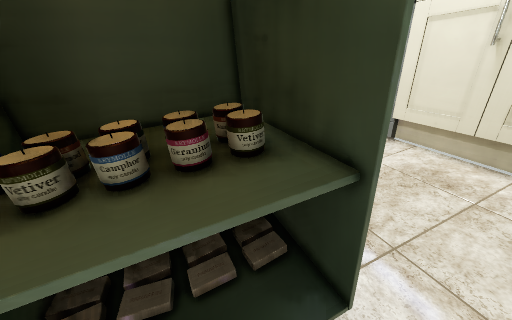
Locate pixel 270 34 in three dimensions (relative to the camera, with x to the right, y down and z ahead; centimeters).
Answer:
(2.9, -25.5, 43.5)

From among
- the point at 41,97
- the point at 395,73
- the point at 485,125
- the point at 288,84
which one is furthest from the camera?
the point at 485,125

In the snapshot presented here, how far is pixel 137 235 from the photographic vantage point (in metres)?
0.228

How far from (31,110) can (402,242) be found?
1.057m

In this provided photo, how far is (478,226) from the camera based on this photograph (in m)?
0.700

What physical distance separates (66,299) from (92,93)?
0.464m

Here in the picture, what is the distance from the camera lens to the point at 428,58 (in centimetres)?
105.6

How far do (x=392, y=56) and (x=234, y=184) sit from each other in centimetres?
23.9

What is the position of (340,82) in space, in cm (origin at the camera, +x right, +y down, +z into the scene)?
(11.8, -10.9, 30.0)

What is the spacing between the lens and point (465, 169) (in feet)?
3.288

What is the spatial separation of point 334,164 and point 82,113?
0.603 meters

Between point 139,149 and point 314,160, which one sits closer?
point 139,149

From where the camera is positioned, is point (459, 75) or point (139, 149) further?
point (459, 75)

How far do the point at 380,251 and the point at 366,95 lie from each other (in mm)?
571

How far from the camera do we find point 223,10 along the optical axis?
575 millimetres

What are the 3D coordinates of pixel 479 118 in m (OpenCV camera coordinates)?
(0.972, -0.181, 0.933)

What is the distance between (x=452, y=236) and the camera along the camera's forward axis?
673 millimetres

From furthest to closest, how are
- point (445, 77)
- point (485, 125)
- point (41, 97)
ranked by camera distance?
point (445, 77), point (485, 125), point (41, 97)

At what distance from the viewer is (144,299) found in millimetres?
438

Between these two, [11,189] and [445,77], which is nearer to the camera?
[11,189]

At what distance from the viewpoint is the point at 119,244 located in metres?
0.219

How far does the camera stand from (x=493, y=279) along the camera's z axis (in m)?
0.546

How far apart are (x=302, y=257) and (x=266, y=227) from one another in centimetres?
12.0
